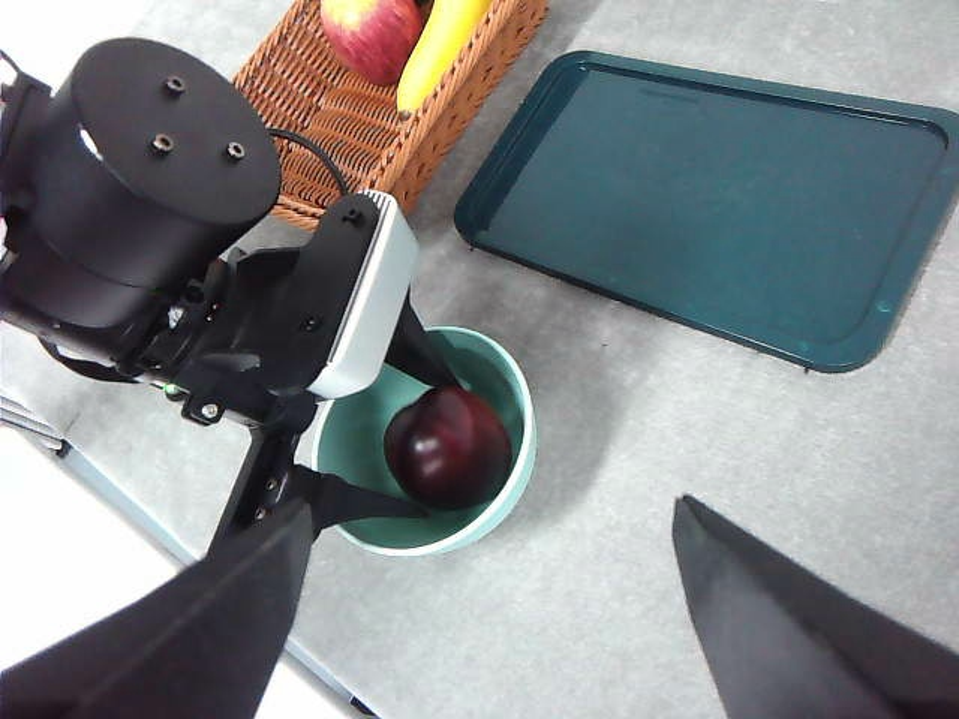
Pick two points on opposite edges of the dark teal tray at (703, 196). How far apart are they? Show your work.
Actual span ≈ 27.2 cm
Edge pixels: (517, 110), (927, 257)
Span in the image = √((927 − 517)² + (257 − 110)²) = 436 px
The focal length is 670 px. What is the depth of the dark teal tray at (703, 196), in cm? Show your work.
Distance from the camera = focal length × actual span ÷ span in the image = 670 × 27.2 ÷ 436 = 41.8 cm
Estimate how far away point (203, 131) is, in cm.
18.7
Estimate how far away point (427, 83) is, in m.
0.46
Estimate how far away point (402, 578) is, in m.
0.36
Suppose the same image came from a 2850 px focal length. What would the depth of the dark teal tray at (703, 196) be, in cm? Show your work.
Distance from the camera = focal length × actual span ÷ span in the image = 2850 × 27.2 ÷ 436 = 177.8 cm
